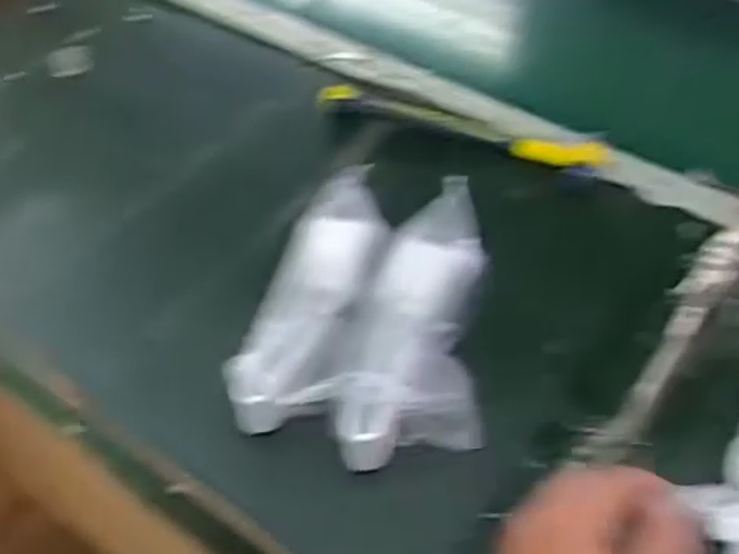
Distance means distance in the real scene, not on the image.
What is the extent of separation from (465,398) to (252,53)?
0.491 m

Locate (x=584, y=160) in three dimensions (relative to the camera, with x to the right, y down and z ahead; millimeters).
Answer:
(171, -93, 717)

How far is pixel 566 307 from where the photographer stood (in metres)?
0.666

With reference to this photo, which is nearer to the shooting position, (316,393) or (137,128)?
(316,393)

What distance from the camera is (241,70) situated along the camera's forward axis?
899 millimetres

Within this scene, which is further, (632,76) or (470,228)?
(632,76)

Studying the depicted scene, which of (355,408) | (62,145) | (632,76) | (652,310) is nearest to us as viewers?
(355,408)

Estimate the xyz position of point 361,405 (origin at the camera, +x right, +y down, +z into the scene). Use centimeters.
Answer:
(-0.5, 7.9, 54.7)

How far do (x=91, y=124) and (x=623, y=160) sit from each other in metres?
0.518

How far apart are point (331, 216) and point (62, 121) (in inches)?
16.42

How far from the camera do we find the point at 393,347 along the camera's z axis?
1.863 ft

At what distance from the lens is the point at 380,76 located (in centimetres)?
83.8

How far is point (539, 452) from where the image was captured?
57.6 centimetres

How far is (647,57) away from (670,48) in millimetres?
53

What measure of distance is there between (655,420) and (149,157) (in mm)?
561

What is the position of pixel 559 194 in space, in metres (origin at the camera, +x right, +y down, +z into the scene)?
(0.151, -0.066, 0.721)

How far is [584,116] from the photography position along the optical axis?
1609mm

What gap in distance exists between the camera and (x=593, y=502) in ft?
1.455

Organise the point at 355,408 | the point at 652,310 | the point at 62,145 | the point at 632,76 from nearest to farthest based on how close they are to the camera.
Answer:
the point at 355,408
the point at 652,310
the point at 62,145
the point at 632,76

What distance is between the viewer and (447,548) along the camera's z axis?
21.83 inches

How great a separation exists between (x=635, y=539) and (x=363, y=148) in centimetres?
44.4

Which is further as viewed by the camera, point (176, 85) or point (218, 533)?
point (176, 85)

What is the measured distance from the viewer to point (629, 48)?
58.07 inches
